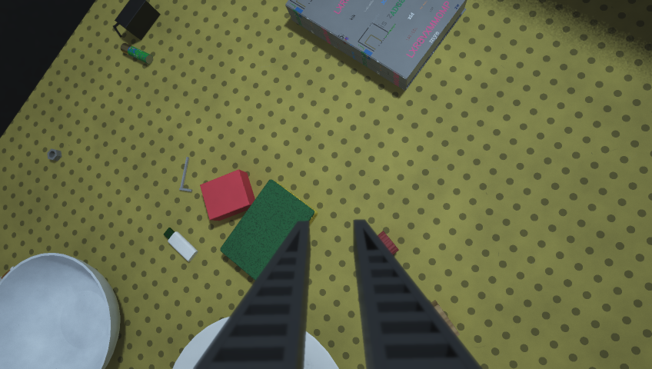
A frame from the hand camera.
To bring the tool in line with the block at pixel (227, 195), nudge it left.
The book at pixel (381, 31) lies roughly 361 mm from the fingertips.
The arm's lateral step to align the jaws with the hex key at pixel (184, 177) is 200 mm left.
For a straight-on approach to the surface at (421, 50), shift the end effector 111 mm right and 40 mm up.
To line up with the USB stick at pixel (181, 244), the gripper must shift left.
Considering the surface at (258, 103) and the sponge at pixel (265, 227), the one nearest the gripper tips turns out to be the sponge at pixel (265, 227).
The separation between the fingertips and the surface at (371, 107) measures 341 mm.
